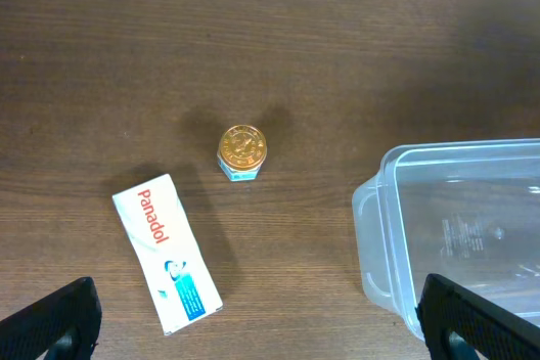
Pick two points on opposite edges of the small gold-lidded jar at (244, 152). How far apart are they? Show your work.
True size: about 4.0 cm
Opposite edges: (218, 152), (266, 152)
Size in the image = 266 - 218 = 48 px
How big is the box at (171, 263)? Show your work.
True size: about 11.8 cm
Opposite edges: (139, 185), (194, 320)
Size in the image = sqrt((194 - 139)^2 + (320 - 185)^2) = 146 px
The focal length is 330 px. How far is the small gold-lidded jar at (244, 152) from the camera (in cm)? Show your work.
Distance = focal length * true size / size in the image = 330 * 4.0 / 48 = 27.5 cm
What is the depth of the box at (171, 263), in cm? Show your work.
Distance = focal length * true size / size in the image = 330 * 11.8 / 146 = 26.7 cm
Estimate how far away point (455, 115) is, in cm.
36.3
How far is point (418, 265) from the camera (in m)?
0.317
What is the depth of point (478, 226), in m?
0.333
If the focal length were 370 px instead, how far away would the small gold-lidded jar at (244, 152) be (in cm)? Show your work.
Distance = focal length * true size / size in the image = 370 * 4.0 / 48 = 30.8 cm
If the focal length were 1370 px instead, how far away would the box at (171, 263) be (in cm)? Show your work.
Distance = focal length * true size / size in the image = 1370 * 11.8 / 146 = 110.7 cm
